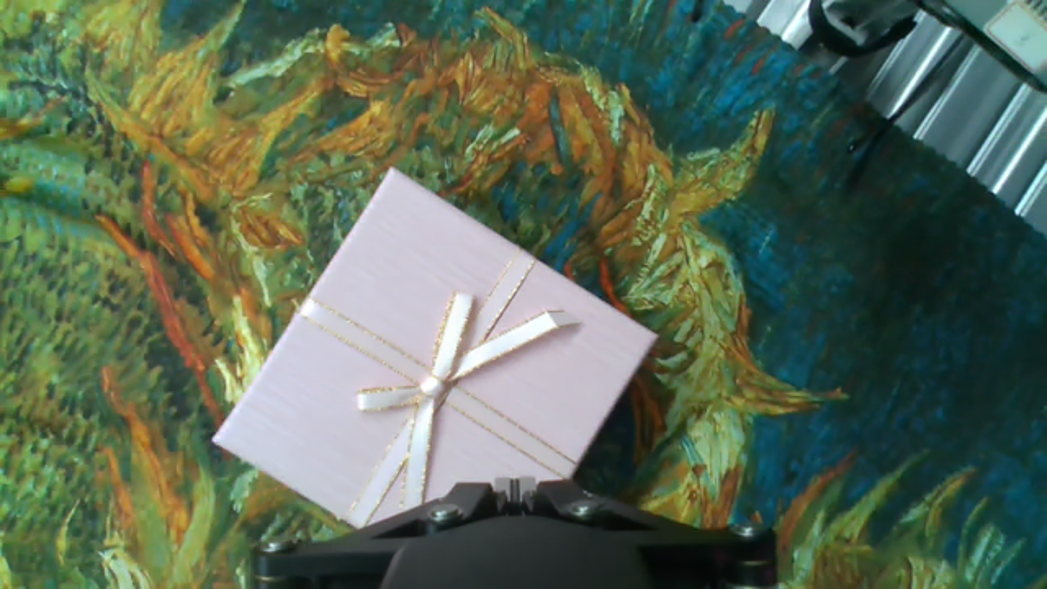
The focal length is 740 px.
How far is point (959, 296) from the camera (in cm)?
44.9
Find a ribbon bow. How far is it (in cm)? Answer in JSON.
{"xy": [427, 393], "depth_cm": 34.1}
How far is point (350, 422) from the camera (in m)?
0.34
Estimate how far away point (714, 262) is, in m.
0.43
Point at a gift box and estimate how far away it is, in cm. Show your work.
Location: (452, 362)
Edges: (350, 523), (523, 252)
Apparent size = √((523 − 350)² + (523 − 252)²) = 322 px
Physical size ≈ 14.7 cm
Distance = focal length × physical size ÷ apparent size = 740 × 14.7 ÷ 322 = 33.8 cm
